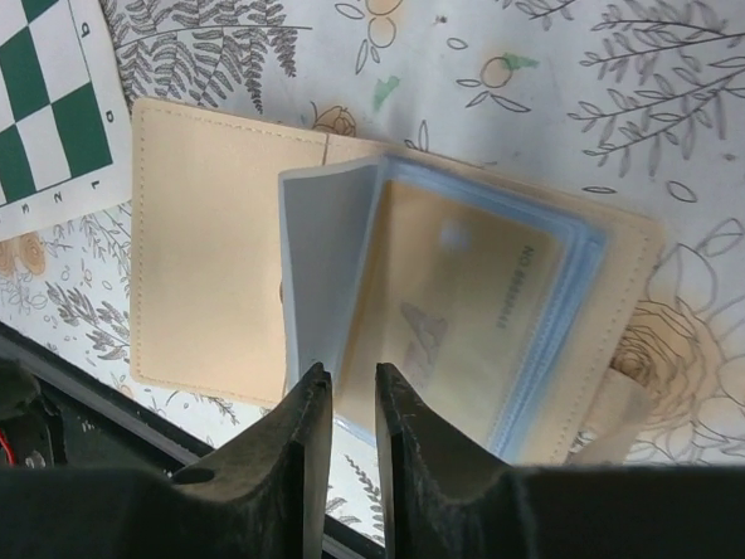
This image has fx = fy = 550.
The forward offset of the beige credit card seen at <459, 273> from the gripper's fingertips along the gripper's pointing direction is 0.032 metres.
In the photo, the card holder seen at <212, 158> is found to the left of the gripper.
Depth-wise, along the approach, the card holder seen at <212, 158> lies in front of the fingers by 0.066 metres.
